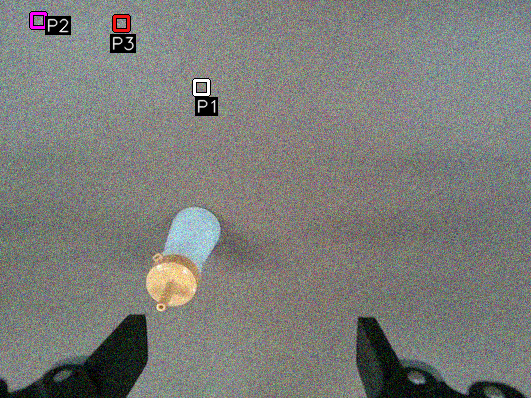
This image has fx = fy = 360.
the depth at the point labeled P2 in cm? approximately 45.2 centimetres
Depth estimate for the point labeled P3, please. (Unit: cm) approximately 45.0 centimetres
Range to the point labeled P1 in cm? approximately 47.0 centimetres
